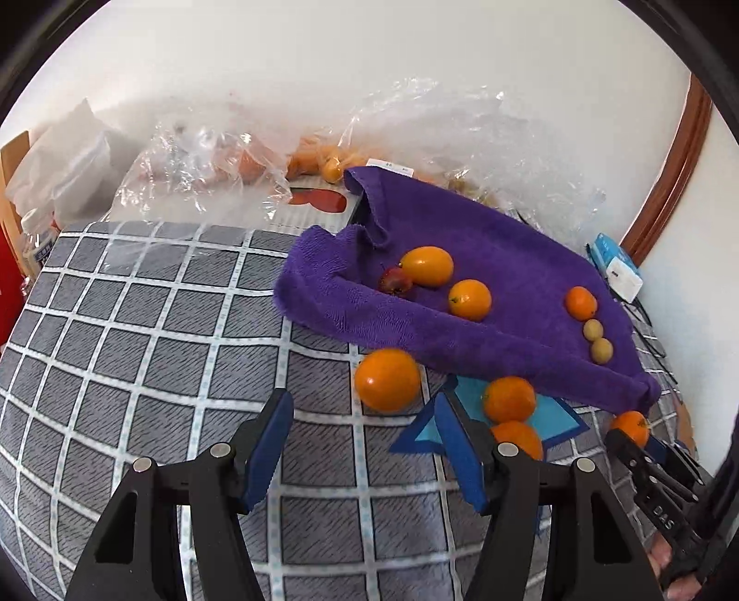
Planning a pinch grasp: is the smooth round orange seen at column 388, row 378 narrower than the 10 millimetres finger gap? Nope
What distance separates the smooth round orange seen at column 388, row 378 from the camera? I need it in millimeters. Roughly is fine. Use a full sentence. The smooth round orange seen at column 388, row 378 has a depth from the camera of 135 millimetres.
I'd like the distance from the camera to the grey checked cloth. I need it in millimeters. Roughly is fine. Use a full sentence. From where the picture was taken, the grey checked cloth is about 130 millimetres away.
